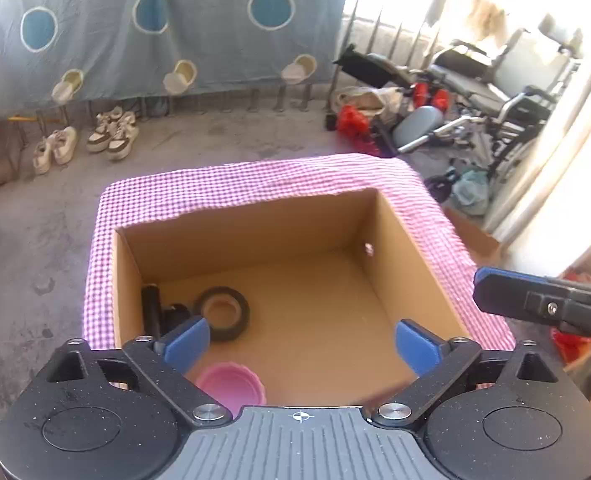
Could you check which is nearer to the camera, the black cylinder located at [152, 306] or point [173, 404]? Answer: Point [173, 404]
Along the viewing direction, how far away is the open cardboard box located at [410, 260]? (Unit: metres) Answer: ~0.320 m
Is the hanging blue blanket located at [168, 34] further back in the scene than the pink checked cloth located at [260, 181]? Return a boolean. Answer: True
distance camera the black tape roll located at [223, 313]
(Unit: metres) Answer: ~0.335 m
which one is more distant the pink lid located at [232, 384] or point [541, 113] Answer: Point [541, 113]
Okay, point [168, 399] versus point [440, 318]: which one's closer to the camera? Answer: Point [168, 399]
